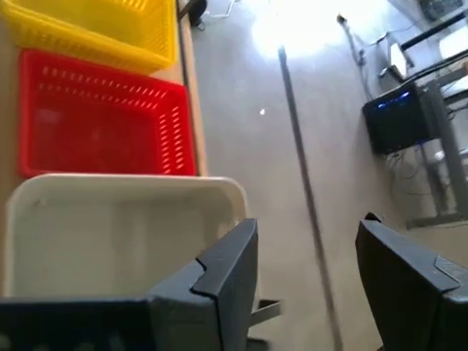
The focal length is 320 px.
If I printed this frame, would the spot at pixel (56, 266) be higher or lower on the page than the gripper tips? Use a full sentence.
In the frame, the spot at pixel (56, 266) appears lower than the gripper tips.
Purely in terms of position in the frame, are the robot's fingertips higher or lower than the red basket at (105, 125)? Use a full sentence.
The robot's fingertips are lower in the frame.
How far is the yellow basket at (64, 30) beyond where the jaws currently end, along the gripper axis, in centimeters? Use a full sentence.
The yellow basket at (64, 30) lies ahead of the gripper tips, along the gripper axis, by 25.4 cm.
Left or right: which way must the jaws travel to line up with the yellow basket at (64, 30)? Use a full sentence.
To line up with the yellow basket at (64, 30), the gripper must shift left.
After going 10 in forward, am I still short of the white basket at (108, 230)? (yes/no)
No.
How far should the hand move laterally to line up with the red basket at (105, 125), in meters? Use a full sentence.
Centering the tool tip on the red basket at (105, 125) calls for a sideways translation of 0.225 m left.
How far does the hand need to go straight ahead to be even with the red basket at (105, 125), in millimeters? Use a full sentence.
Looking down the gripper's axis, the fingertips are behind the red basket at (105, 125) by 289 mm.
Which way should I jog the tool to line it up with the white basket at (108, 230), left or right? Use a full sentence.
Measured against the claw, the white basket at (108, 230) lies left.
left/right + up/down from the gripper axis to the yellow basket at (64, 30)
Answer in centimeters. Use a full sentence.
It's 22.9 cm left and 8.3 cm up in the gripper's frame.
